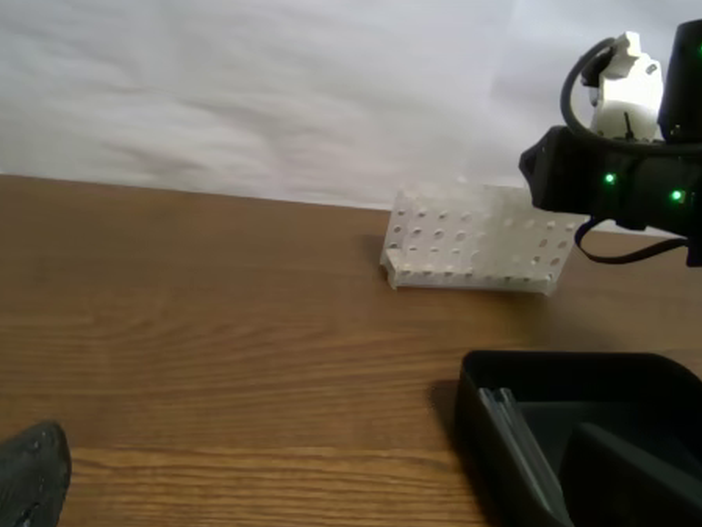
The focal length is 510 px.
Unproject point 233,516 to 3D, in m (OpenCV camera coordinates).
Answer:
(-0.063, 0.136, 0.266)

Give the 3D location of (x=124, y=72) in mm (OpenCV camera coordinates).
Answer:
(-250, -211, 540)

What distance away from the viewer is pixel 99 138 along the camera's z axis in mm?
571

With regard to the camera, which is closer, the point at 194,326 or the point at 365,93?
the point at 194,326

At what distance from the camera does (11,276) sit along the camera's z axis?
0.41m

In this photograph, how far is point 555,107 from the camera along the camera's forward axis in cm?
64.7

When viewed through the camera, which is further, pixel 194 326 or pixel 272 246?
pixel 272 246

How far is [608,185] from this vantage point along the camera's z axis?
1.232 ft

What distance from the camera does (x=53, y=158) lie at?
57.3cm

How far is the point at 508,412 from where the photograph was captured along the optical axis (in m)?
0.37

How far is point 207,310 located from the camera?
420 millimetres

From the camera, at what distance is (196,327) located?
0.40 m

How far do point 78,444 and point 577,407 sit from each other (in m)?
0.35

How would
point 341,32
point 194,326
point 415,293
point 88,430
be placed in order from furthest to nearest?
point 341,32
point 415,293
point 194,326
point 88,430

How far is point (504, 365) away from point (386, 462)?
11.2 cm

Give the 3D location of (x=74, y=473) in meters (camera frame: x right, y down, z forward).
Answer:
(-0.153, 0.116, 0.267)

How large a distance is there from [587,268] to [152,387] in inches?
20.51

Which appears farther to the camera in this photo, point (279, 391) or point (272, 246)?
point (272, 246)

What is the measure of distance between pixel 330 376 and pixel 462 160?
38.8 centimetres

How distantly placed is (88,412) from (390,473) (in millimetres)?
192

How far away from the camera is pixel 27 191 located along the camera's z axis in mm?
543

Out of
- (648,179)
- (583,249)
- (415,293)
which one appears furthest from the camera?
(583,249)

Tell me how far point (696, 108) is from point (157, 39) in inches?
19.23
